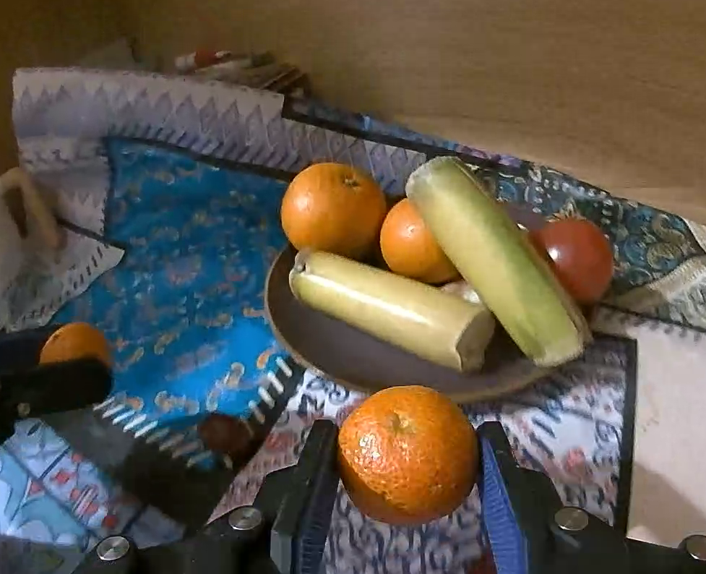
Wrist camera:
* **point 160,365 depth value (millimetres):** 249
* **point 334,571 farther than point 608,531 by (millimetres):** 80
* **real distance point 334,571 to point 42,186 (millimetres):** 394
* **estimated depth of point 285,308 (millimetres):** 246
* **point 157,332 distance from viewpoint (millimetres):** 273
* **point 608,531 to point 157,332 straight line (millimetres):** 274
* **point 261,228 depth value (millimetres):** 346
